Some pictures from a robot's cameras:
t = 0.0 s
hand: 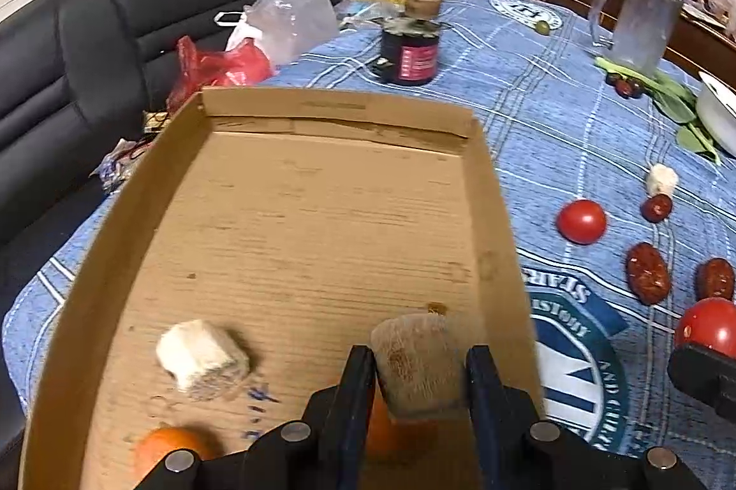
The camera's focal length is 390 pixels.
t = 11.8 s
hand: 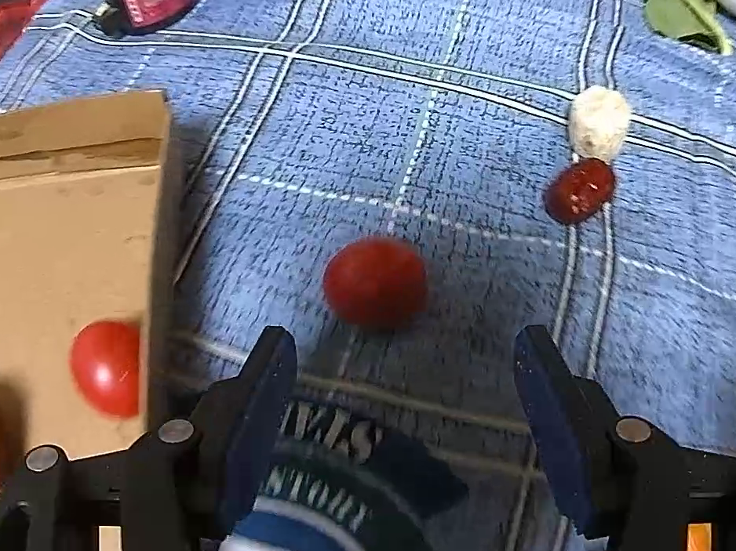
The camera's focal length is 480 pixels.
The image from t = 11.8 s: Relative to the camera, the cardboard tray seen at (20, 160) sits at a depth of 17.0 centimetres.
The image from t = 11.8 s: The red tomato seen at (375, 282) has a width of 3.3 centimetres.
